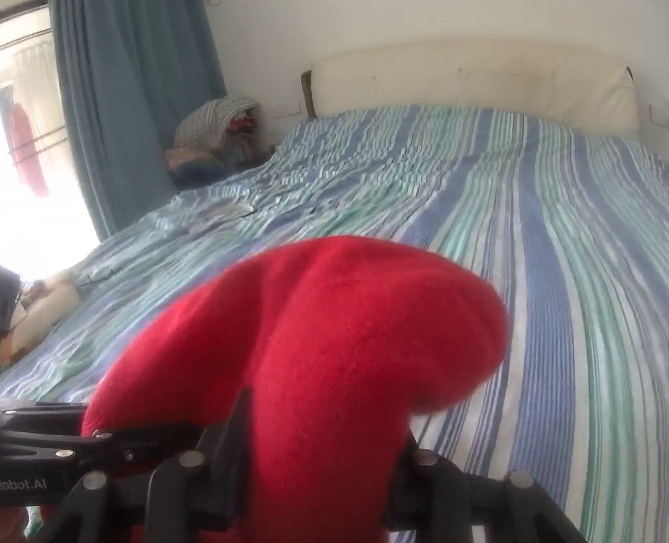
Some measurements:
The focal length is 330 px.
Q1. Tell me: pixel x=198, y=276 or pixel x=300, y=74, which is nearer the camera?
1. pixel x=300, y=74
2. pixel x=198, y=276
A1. 2.

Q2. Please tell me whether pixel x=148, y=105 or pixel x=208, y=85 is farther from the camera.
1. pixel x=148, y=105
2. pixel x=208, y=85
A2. 2.

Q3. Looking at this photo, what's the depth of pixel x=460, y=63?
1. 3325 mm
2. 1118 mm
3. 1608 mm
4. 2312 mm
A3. 2.

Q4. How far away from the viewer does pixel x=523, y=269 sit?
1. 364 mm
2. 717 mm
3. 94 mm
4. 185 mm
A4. 1.

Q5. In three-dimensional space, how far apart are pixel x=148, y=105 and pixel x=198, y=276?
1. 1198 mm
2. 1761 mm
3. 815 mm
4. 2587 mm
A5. 2.

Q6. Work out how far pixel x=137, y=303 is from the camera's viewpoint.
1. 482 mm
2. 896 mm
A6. 1.

